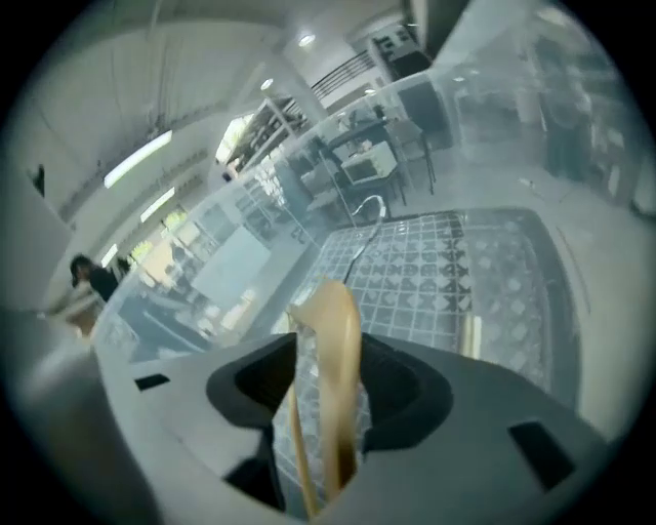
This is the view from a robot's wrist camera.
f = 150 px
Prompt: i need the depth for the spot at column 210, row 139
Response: 2546 millimeters.

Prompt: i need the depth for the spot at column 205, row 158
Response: 3109 millimeters.

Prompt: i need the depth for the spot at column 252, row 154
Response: 2240 millimeters.

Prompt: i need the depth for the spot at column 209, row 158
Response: 3243 millimeters.

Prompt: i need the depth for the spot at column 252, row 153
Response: 2221 millimeters.

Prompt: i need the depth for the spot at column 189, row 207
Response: 3850 millimeters.

